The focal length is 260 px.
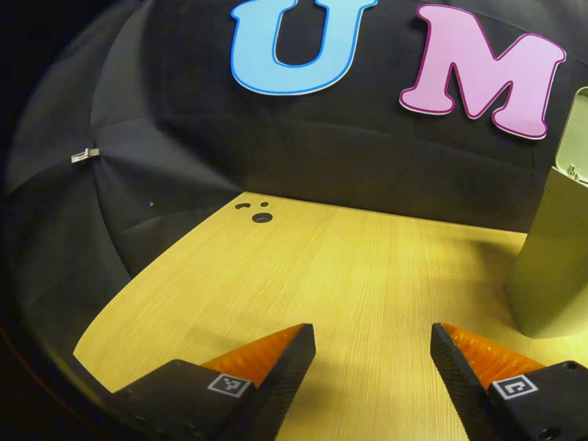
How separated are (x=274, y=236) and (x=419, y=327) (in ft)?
1.247

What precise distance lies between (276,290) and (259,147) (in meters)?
0.417

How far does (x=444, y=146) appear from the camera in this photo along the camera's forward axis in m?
0.468

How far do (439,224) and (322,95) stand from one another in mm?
500

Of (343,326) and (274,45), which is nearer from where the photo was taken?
(343,326)

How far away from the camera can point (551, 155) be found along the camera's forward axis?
13.37 inches

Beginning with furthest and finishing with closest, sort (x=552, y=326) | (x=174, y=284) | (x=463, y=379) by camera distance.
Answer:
(x=174, y=284)
(x=552, y=326)
(x=463, y=379)

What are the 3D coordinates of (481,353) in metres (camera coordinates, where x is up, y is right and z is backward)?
(-0.079, 0.085, -0.084)

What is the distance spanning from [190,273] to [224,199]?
0.389m

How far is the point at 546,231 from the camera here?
245 mm

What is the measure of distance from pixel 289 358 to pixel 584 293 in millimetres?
396

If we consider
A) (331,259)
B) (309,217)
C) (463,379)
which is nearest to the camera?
(463,379)

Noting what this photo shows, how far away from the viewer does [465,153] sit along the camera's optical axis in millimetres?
455

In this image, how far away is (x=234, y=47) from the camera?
1.528 ft

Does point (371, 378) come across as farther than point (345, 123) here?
No

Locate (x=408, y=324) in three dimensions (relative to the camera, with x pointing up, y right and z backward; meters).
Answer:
(-0.188, 0.166, -0.337)

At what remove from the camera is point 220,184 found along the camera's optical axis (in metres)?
0.775

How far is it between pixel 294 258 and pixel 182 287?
24.0 centimetres

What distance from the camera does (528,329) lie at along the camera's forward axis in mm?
243

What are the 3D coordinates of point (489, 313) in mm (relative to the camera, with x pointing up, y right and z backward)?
(-197, 324, -318)

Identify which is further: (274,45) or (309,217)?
(309,217)

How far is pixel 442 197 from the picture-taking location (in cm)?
56.8

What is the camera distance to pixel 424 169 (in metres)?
0.532
